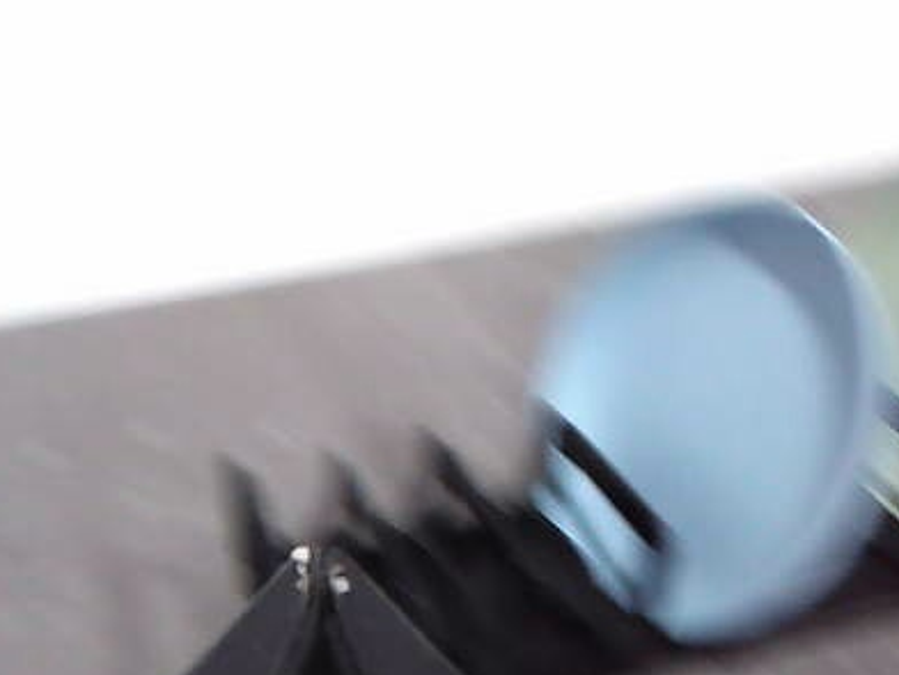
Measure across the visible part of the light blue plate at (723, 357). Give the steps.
Real span ≈ 19.4 cm
Edge pixels: (647, 231), (828, 589)
Span in the image = √((828 - 647)² + (589 - 231)²) = 401 px
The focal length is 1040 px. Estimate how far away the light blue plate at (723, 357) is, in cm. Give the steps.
Distance = focal length · real span / span in the image = 1040 · 19.4 / 401 = 50.3 cm
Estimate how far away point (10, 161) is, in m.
0.757
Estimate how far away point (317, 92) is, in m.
0.805
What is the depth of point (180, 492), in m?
0.601
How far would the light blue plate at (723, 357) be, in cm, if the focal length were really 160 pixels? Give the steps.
Distance = focal length · real span / span in the image = 160 · 19.4 / 401 = 7.7 cm
